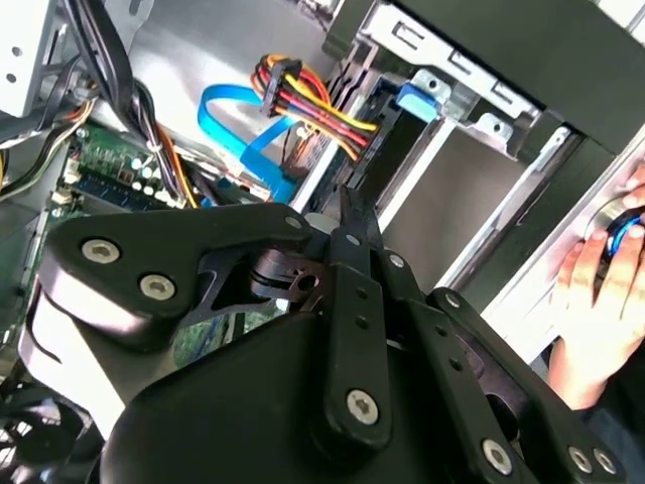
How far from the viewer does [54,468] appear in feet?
0.990

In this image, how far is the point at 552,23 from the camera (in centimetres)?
14.1

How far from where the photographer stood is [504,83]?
0.154 metres

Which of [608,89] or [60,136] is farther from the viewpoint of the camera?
[60,136]

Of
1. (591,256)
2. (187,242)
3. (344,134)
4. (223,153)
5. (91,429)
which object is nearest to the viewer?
(187,242)

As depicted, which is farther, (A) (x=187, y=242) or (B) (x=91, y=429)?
(B) (x=91, y=429)

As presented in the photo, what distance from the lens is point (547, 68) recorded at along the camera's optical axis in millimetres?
148

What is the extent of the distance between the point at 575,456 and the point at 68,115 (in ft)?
1.028

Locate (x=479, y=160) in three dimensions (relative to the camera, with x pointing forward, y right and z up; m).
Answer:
(0.246, 0.097, 0.048)

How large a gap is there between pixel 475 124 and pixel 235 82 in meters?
0.198

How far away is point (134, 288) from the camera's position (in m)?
0.071

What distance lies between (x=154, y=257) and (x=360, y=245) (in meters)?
0.069

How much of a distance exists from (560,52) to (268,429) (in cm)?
16.1

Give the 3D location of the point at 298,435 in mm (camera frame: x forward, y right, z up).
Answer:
(65, -4, -32)

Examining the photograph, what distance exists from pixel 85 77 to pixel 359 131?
0.198 meters

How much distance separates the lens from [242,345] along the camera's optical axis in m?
0.078

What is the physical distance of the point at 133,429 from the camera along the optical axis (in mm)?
55

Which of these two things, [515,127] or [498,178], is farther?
[498,178]

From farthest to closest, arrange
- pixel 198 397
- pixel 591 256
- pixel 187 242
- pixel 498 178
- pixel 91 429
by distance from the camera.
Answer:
pixel 591 256 → pixel 91 429 → pixel 498 178 → pixel 187 242 → pixel 198 397

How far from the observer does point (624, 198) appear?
14.23 inches

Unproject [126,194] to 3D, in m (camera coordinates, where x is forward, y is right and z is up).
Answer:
(0.309, -0.151, 0.035)

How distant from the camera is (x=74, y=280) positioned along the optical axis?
2.66 inches

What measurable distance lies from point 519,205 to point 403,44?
8.9 cm
